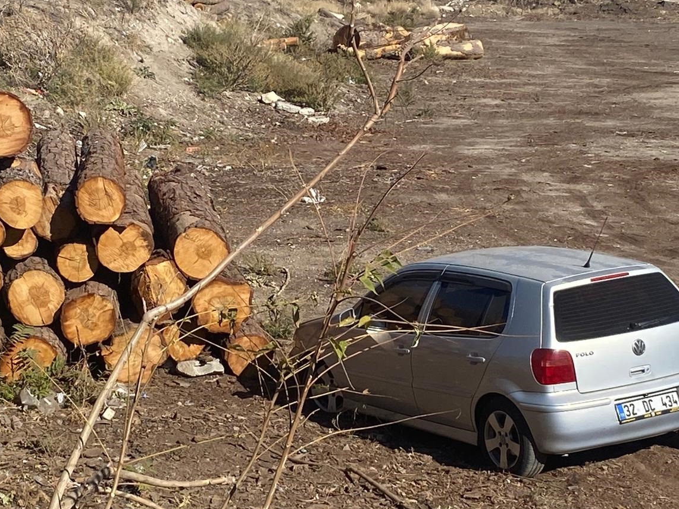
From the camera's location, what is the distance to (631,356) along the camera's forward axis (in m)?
6.80

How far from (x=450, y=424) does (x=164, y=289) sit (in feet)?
7.89

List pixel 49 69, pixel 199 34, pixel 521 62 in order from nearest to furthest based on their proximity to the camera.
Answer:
pixel 49 69
pixel 199 34
pixel 521 62

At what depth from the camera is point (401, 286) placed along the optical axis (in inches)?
312

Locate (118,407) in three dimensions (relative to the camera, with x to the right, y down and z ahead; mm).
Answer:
(-1744, 1207, 8227)

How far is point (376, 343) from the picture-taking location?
8.06m

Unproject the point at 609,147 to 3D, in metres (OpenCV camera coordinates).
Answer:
(4.79, -1.89, 18.80)

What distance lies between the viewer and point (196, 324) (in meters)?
8.82

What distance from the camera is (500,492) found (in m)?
6.75

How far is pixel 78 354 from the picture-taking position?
8740mm

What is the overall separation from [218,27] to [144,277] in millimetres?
17618

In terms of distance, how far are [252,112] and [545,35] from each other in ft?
50.5

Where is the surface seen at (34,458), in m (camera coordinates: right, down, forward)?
(-2.00, 1.34, 6.84)

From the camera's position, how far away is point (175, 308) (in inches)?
152

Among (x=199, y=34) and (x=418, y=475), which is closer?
(x=418, y=475)

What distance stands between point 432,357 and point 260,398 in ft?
6.15

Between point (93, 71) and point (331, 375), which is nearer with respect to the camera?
point (331, 375)

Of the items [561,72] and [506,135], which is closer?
[506,135]

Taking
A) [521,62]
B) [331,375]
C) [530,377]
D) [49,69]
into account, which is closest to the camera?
[530,377]

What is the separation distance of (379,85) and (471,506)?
18.0 meters

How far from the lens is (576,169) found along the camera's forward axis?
1733 centimetres

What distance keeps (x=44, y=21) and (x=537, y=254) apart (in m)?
14.5

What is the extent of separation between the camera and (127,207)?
28.5 ft
